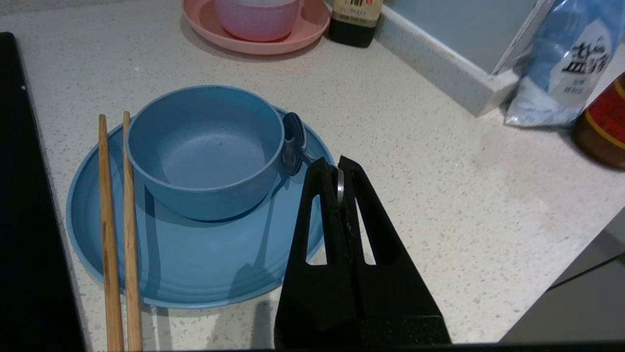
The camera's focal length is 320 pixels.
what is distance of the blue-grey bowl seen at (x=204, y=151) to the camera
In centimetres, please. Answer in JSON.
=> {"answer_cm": 27.0}
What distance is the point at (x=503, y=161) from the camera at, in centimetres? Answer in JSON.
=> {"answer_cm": 32.8}
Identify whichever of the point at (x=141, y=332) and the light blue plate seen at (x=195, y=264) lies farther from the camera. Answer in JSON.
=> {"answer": "light blue plate seen at (x=195, y=264)"}
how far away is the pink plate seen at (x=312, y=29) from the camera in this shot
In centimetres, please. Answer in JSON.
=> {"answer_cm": 41.0}
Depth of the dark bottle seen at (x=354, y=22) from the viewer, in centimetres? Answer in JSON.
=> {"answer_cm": 39.7}
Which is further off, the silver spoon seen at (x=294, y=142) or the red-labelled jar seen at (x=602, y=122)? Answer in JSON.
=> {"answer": "red-labelled jar"}
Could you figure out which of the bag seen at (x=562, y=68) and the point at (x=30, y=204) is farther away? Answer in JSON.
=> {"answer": "bag seen at (x=562, y=68)"}
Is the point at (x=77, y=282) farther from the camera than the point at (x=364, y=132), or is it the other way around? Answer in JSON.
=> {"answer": "point at (x=364, y=132)"}
